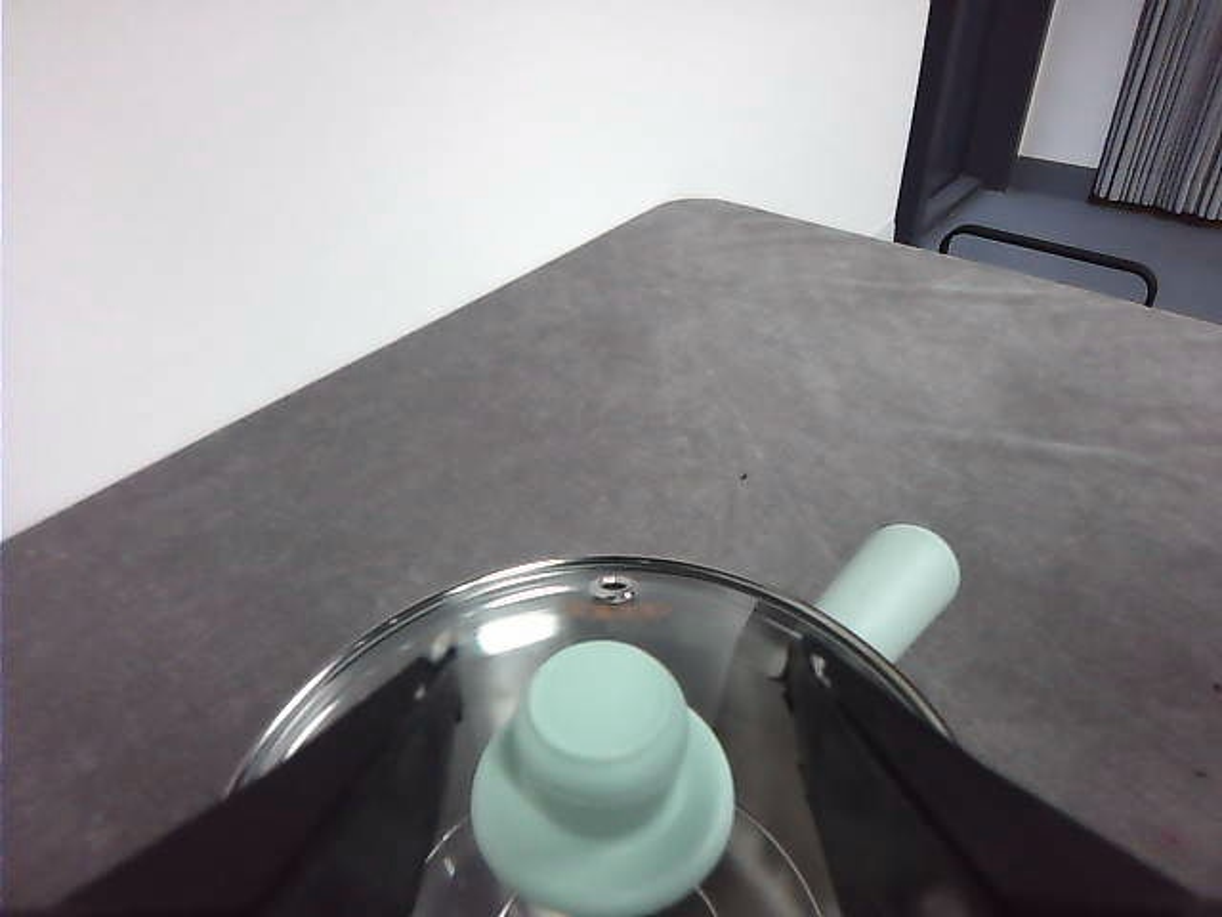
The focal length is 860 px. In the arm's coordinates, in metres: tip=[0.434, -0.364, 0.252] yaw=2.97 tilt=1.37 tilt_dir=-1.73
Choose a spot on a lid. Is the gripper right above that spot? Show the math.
Lid: at (718, 631)
Spot straight below the gripper: (649, 877)
Offset right in the image ≈ 0.019 m
Offset up in the image ≈ 0.083 m
Image right, in the arm's axes = (cos(yaw), sin(yaw)) = (cos(2.97), sin(2.97)) = (-0.985, 0.171)
Image up, in the arm's axes = (-sin(yaw), cos(yaw)) = (-0.171, -0.985)
Move = offset right * image right + offset up * image up = 0.019 * (-0.985, 0.171) + 0.083 * (-0.171, -0.985) = (-0.033, -0.079) m
New position = tip + move = (0.434, -0.364) + (-0.033, -0.079) = (0.401, -0.443) m
Length of the move = sqrt((-0.033)^2 + (-0.079)^2) = 0.086 m
Lined up (within 0.02 m)? 0.086 >= 0.02, so no
